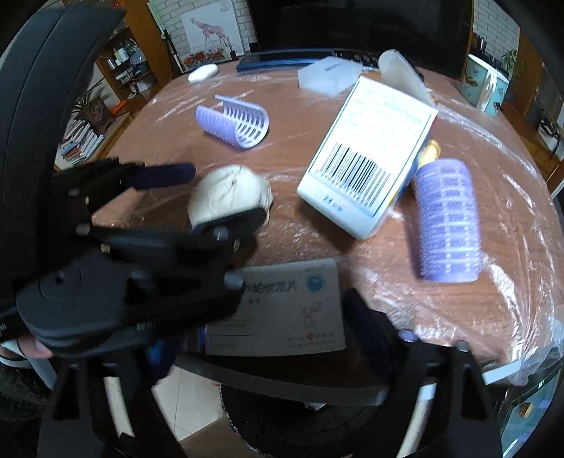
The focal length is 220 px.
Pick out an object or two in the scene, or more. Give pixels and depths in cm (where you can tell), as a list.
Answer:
- flat white medicine box [279, 310]: 10.7 cm
- black bin [300, 423]

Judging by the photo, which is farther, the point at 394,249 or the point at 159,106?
the point at 159,106

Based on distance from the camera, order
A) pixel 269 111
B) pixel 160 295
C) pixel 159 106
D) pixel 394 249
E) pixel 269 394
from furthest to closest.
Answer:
pixel 159 106, pixel 269 111, pixel 394 249, pixel 269 394, pixel 160 295

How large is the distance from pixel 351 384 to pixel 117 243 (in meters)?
0.135

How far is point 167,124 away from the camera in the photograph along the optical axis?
0.805ft

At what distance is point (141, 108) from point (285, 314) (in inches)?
64.17

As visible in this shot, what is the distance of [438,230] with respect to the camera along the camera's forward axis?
9.4 centimetres

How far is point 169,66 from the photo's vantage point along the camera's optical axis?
1.114m

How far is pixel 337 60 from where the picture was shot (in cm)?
21.0

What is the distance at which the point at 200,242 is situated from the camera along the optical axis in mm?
86

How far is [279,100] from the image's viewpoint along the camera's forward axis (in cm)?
21.7

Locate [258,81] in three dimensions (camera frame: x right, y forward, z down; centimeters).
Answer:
(-1.8, 25.0, -22.1)

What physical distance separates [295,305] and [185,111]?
290 millimetres

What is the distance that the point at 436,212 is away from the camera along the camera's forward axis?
0.095 meters

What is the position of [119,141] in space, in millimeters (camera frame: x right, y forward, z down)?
(-252, 269, -159)

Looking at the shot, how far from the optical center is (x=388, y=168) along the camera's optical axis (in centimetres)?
8.5

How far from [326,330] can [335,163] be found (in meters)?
0.083

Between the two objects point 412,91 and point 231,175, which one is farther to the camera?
point 231,175
